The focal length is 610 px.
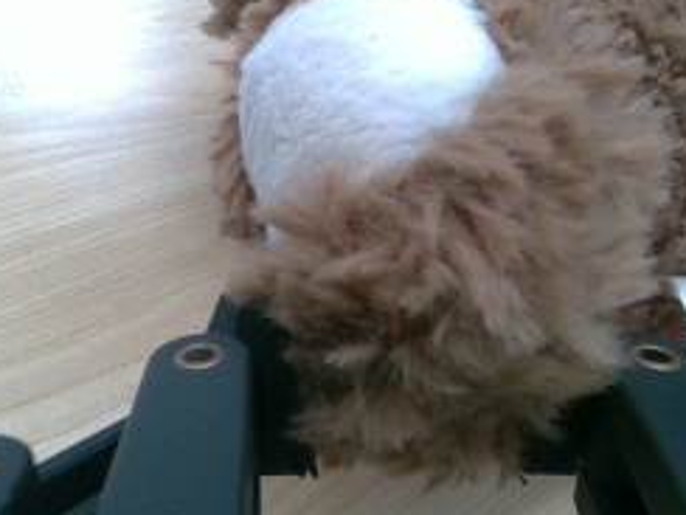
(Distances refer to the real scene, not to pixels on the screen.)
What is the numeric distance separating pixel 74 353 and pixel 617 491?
149mm

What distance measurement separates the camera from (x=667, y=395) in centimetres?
6.8

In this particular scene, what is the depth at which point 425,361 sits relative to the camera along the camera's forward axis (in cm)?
7.1

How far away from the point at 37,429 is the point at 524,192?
0.470 ft

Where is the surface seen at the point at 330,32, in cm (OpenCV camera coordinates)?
(-0.2, -3.2, 8.8)

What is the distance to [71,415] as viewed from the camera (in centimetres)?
16.3

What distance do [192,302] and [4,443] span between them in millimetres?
131

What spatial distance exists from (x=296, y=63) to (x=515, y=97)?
0.107 feet

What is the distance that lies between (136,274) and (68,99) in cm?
9.4

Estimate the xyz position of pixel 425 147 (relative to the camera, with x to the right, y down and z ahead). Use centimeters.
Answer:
(1.0, -1.3, 7.4)

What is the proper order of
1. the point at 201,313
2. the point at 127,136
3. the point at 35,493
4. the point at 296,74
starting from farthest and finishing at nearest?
the point at 127,136
the point at 201,313
the point at 296,74
the point at 35,493

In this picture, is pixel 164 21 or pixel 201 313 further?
pixel 164 21

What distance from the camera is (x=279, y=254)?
0.076 metres

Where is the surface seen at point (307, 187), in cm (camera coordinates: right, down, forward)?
(-0.4, -0.9, 7.8)

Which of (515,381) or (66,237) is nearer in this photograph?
(515,381)

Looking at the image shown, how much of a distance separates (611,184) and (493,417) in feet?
0.105

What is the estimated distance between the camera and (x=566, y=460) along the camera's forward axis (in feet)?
0.262

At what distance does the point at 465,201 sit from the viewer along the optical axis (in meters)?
0.071

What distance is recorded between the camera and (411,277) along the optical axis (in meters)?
0.070

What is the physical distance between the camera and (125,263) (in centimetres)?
19.8

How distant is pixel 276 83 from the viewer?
3.59 inches

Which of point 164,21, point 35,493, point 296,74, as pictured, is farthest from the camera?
point 164,21

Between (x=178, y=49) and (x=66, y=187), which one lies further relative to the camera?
(x=178, y=49)
